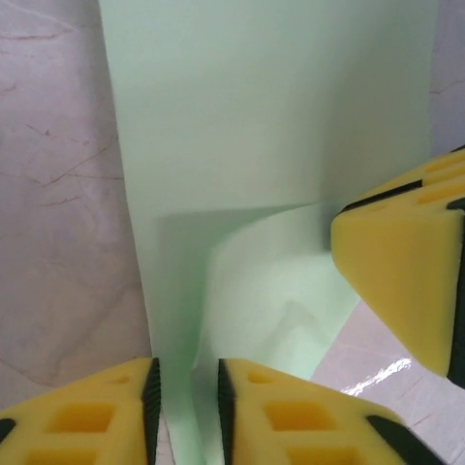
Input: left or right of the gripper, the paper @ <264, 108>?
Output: Right.
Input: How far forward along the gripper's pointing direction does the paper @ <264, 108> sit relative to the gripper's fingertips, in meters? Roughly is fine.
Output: Around 0.03 m.
